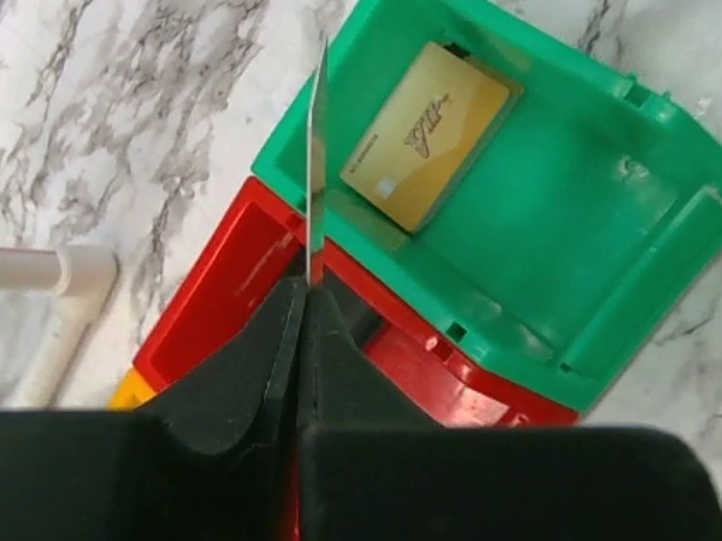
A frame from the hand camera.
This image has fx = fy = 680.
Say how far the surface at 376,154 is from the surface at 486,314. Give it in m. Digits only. 0.10
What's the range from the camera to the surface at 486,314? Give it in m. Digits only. 0.31
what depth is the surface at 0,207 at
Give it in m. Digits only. 0.50
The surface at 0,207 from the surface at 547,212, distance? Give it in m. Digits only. 0.41
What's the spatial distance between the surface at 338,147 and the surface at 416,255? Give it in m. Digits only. 0.07
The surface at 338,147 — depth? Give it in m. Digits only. 0.35
